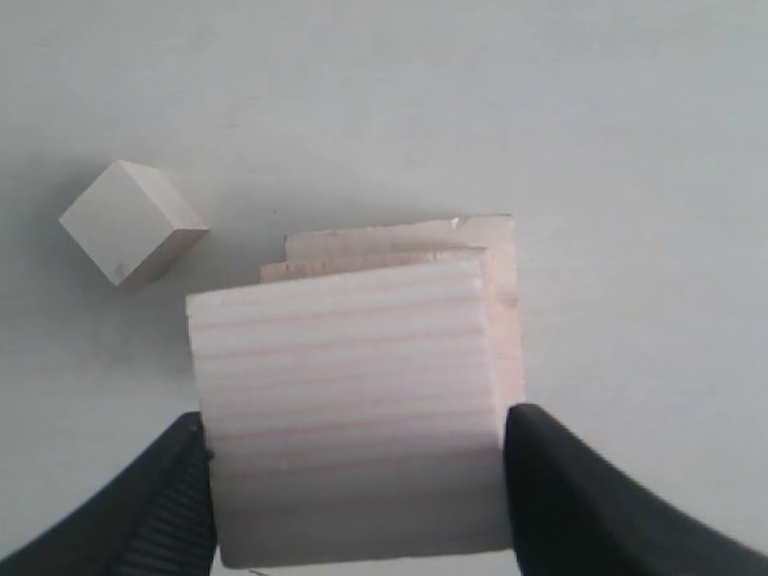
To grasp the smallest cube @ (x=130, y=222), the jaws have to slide left.
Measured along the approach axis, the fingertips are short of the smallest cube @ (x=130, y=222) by 175 mm.
